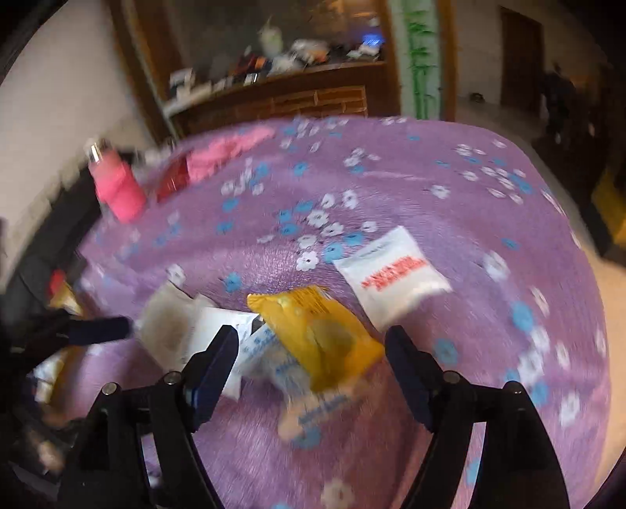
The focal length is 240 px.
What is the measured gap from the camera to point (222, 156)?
397mm

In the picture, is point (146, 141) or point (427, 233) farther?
point (146, 141)

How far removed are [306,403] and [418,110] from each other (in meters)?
1.243

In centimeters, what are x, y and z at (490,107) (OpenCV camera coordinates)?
(282.6, -248.5, 240.5)

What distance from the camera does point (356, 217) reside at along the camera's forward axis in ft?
0.815

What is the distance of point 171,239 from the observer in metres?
0.292

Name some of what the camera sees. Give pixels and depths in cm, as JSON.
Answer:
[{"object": "yellow pouch", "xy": [319, 336], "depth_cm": 13.2}, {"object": "white-and-blue packet", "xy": [273, 361], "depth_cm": 14.3}, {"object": "pink bottle", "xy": [117, 188], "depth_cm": 32.0}]

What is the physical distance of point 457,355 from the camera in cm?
14.0

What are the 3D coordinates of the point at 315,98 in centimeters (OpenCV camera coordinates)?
(1.5, -70.0, 84.8)

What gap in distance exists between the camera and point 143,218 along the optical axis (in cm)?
36.6

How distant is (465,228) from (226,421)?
0.872ft

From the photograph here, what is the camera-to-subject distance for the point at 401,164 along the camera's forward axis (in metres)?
0.302

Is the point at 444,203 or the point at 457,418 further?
the point at 444,203

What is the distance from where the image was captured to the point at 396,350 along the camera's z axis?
98 mm

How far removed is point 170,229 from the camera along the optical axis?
12.17 inches

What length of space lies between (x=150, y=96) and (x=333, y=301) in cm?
181.1

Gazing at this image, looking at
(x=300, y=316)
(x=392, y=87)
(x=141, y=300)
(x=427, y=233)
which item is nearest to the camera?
(x=300, y=316)

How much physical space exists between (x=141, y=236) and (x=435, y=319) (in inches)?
16.64
